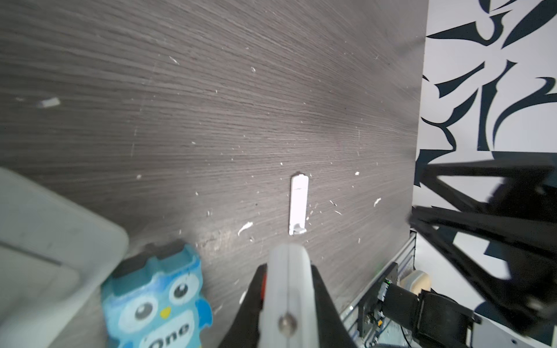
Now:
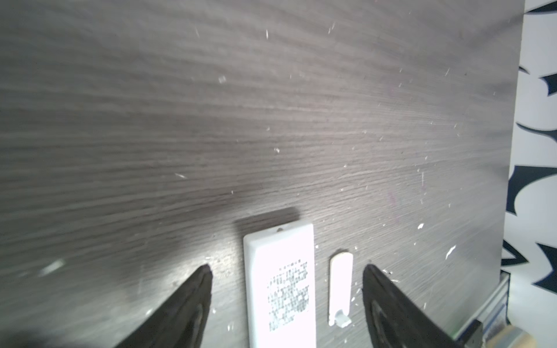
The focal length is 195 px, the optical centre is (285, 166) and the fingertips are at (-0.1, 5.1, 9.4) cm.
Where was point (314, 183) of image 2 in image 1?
[281, 109]
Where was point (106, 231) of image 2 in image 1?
[105, 86]
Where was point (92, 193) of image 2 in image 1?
[95, 46]
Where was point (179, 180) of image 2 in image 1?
[172, 63]
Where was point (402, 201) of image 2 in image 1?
[344, 148]
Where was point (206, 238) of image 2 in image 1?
[194, 125]
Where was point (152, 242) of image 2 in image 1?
[146, 111]
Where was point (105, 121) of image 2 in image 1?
out of view
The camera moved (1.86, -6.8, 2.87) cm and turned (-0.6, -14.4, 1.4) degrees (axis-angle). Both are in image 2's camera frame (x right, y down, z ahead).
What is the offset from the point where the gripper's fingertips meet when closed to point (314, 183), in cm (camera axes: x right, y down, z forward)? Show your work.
Same point in image 1: (281, 109)
Lens distortion: small
With the camera's turn undone = (281, 109) rotated by (0.6, 14.4, -1.4) degrees = (329, 105)
Disparity in y = 105 - 183 = -78 px
Pixels from centre = 105 - 166 = -61 px
Depth = (focal length * move down - pixels from centre * move ahead) / disparity = (195 * (-6.8) - (-61) * 2.87) / (-78) = (-1326 - (-175.07)) / (-78) = -1150.93 / (-78) = 14.8 cm
Right of the camera = (x - centre x) * depth / focal length = (314 - 285) * 14.8 / 195 = 2.2 cm
Down from the camera = (y - centre y) * depth / focal length = (183 - 166) * 14.8 / 195 = 1.3 cm
From the fingertips = (right, down, depth) - fingertips = (2.2, 1.3, 14.8) - (-0.1, 5.1, 9.4) = (2.3, -3.8, 5.4) cm
Between the fingers? no
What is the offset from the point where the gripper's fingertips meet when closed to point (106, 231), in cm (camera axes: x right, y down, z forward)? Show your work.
Same point in image 1: (105, 86)
Lens distortion: small
With the camera's turn undone = (105, 86) rotated by (0.6, 14.4, -1.4) degrees = (178, 100)
Disparity in y = 100 - 231 = -131 px
Pixels from centre = 100 - 166 = -66 px
Depth = (focal length * move down - pixels from centre * move ahead) / disparity = (195 * (-6.8) - (-66) * 2.87) / (-131) = (-1326 - (-189.42)) / (-131) = -1136.58 / (-131) = 8.7 cm
Right of the camera ~ -8.0 cm
Down from the camera ~ 2.7 cm
From the fingertips = (right, down, depth) - fingertips = (-8.0, 2.7, 8.7) - (-0.1, 5.1, 9.4) = (-7.9, -2.4, -0.7) cm
Between the fingers? no
